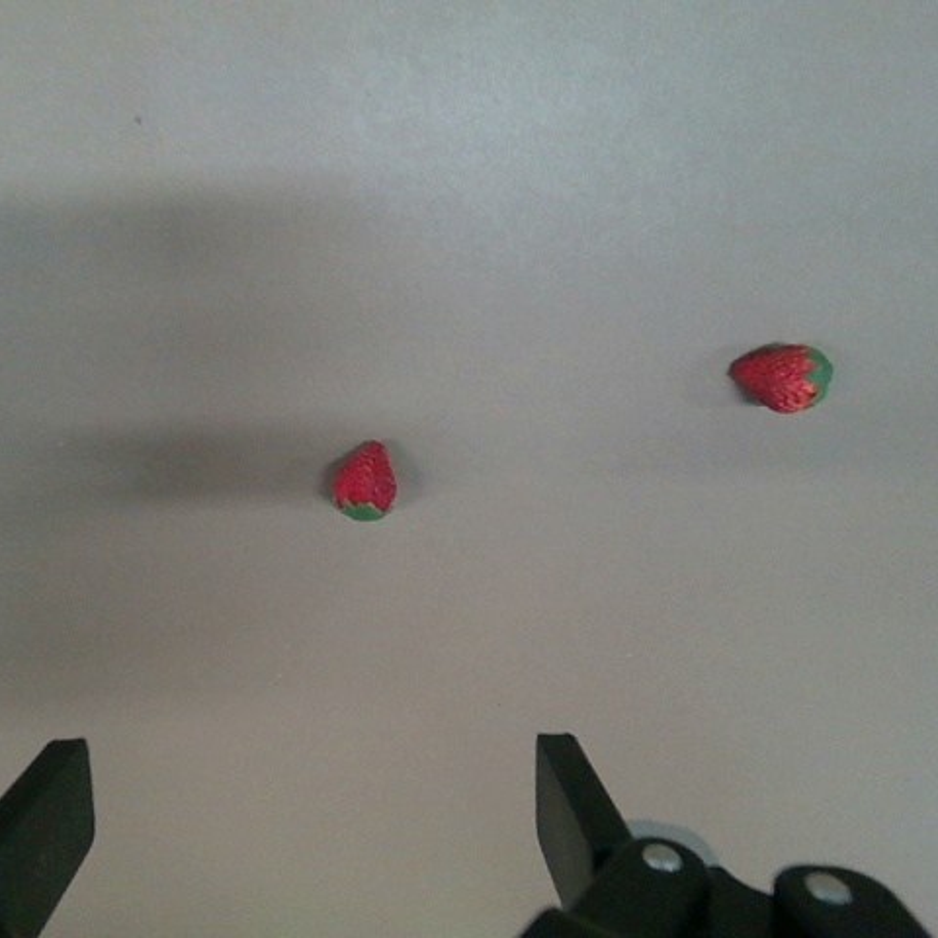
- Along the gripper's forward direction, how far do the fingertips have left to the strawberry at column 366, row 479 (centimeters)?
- 19.6 cm.
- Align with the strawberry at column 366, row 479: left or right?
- Right.
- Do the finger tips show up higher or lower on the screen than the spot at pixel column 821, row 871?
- Higher.
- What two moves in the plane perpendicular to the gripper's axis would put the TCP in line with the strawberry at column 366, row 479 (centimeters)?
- Right by 1.4 cm; up by 3.4 cm.
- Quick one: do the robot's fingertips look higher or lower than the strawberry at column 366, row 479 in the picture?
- Lower.
